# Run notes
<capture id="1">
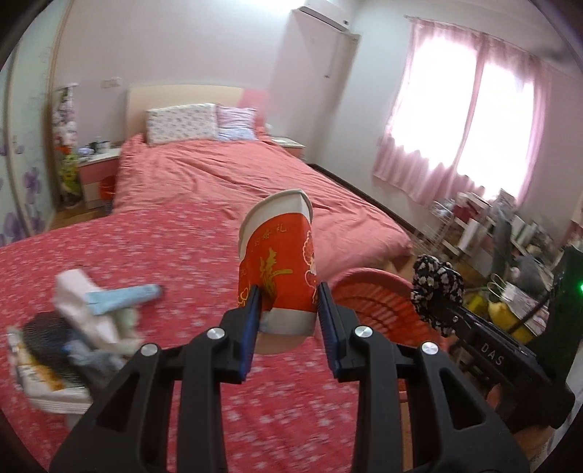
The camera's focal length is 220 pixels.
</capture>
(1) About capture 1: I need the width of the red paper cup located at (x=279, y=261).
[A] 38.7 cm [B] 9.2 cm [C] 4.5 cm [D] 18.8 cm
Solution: [C] 4.5 cm
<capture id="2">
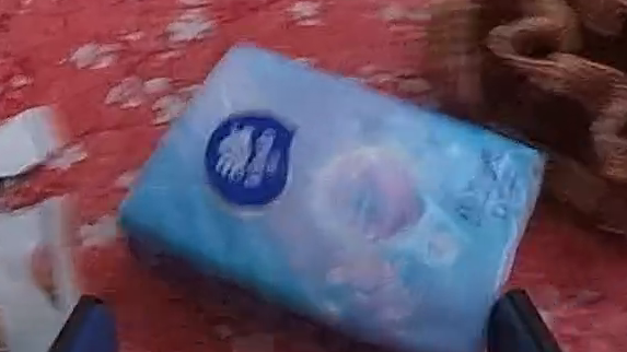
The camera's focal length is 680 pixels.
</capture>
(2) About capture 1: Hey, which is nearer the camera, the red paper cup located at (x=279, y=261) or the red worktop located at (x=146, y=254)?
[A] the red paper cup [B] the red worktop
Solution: [A] the red paper cup
